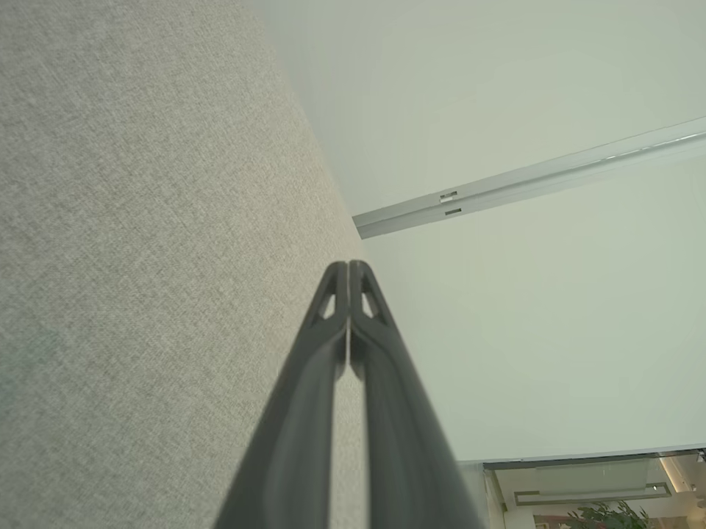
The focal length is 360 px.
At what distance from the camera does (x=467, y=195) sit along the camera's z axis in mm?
735

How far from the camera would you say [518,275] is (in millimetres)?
834

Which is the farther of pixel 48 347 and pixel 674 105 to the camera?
pixel 674 105

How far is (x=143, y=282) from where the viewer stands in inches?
5.98

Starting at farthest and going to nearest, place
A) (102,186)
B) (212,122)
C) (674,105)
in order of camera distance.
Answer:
(674,105) → (212,122) → (102,186)

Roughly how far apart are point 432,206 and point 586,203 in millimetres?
294

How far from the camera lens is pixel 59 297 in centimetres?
12.1

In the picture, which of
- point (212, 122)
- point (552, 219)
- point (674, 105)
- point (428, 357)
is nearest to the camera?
point (212, 122)

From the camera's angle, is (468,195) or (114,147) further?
(468,195)

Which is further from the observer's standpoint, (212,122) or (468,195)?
(468,195)

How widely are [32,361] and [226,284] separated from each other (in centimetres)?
9.7

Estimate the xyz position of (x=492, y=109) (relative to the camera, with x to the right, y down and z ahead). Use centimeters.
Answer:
(24.1, -26.8, 61.8)

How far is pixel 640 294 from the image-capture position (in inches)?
31.70

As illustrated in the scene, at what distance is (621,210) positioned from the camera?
0.70m

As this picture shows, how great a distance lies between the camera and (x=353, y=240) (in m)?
0.42

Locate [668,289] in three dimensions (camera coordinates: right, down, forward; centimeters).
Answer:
(68.7, 5.6, 78.6)

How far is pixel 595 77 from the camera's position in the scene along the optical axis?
0.57 metres

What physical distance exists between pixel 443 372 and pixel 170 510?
3.285 ft

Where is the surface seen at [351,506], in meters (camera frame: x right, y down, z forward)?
(-0.001, 0.189, 0.279)

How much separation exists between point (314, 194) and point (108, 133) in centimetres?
20.8

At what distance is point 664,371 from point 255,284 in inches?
43.89

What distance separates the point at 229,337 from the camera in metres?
0.20

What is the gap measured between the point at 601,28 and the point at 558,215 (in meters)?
0.33
